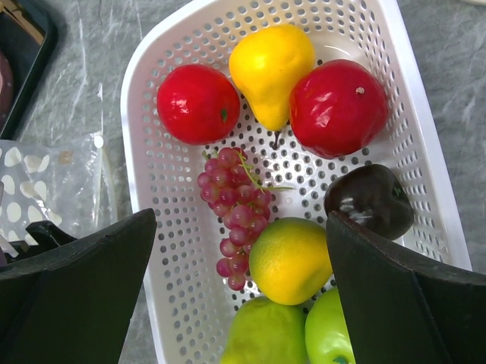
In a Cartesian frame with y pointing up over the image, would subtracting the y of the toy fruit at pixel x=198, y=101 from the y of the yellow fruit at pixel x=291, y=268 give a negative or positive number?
negative
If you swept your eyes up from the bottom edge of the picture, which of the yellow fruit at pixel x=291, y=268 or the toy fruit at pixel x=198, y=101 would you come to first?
the yellow fruit
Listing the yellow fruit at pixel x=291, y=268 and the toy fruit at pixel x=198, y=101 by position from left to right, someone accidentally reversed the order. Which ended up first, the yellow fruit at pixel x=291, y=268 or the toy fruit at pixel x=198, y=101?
the yellow fruit
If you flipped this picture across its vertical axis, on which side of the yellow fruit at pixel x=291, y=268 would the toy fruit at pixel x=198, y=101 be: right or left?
right
